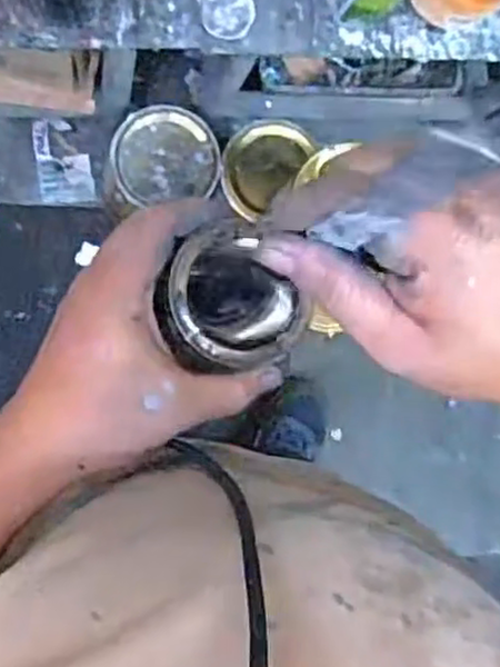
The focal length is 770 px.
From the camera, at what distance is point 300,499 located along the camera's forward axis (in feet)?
1.137

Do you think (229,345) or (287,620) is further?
(229,345)

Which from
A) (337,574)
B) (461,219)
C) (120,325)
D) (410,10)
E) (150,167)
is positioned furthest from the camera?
(150,167)

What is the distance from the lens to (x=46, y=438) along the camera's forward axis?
36.0cm

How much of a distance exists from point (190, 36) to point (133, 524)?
22.85 inches

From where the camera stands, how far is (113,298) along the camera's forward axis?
1.183ft

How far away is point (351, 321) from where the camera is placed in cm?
28.5

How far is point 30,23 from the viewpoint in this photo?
2.404 ft

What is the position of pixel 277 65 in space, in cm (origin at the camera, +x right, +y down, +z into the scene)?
(4.2, -40.5, 114.5)

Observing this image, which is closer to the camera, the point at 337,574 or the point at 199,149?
the point at 337,574

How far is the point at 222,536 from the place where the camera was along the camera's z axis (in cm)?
30.5

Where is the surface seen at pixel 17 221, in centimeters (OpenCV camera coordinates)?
(-39.4, -18.8, 127.5)

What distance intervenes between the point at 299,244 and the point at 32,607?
167 millimetres

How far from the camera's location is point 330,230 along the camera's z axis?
27.1 centimetres

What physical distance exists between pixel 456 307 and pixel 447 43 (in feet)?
2.115

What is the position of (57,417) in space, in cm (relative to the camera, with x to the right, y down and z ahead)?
(-9.0, 3.9, 36.0)

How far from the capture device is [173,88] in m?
1.308

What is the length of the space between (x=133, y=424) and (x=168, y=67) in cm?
105.5

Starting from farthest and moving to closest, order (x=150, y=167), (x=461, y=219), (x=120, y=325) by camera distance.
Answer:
(x=150, y=167) > (x=120, y=325) > (x=461, y=219)

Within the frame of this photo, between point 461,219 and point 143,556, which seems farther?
point 143,556

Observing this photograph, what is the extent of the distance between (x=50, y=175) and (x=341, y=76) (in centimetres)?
50.4

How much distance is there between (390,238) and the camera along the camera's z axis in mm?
259
